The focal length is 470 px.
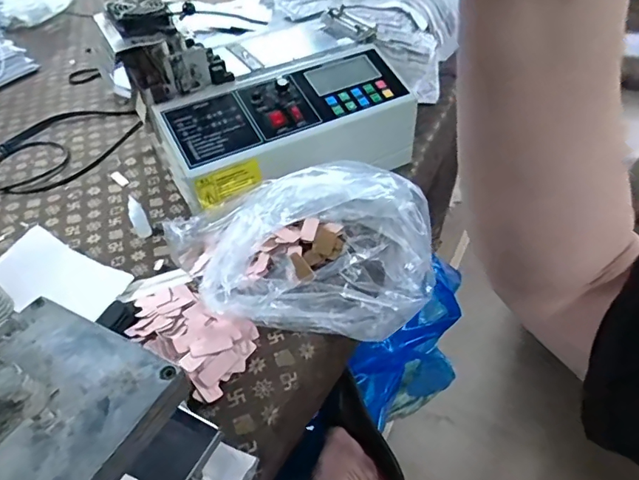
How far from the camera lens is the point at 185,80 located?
707 millimetres

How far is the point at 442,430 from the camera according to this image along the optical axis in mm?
1297

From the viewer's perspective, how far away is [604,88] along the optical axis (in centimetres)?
21.8

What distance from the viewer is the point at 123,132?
3.110 ft

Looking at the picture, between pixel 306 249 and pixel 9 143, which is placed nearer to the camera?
pixel 306 249

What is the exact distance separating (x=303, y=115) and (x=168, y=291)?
1.085 ft

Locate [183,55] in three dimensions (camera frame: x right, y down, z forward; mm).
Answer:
(-202, -274, 699)

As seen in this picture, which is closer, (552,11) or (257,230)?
(552,11)

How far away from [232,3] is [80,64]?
1.573 feet

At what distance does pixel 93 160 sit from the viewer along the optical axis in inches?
35.22

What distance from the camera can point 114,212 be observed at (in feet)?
2.634

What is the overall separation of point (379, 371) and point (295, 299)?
0.486 m

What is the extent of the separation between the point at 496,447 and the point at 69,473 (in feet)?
4.000

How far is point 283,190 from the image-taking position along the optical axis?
621 millimetres

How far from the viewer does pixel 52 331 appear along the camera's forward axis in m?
0.412

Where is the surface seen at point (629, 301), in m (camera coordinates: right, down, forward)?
(0.185, 0.037, 0.281)

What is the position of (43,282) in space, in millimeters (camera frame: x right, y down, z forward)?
(-392, 61, 656)

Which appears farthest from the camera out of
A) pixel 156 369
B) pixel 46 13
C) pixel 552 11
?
pixel 46 13

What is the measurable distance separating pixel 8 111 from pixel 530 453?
5.010 feet

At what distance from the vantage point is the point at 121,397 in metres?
0.363

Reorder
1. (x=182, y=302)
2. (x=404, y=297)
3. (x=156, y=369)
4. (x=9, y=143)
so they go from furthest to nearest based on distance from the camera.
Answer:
(x=9, y=143)
(x=404, y=297)
(x=182, y=302)
(x=156, y=369)

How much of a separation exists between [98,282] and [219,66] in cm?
37.6

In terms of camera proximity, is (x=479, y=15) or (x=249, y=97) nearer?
(x=479, y=15)
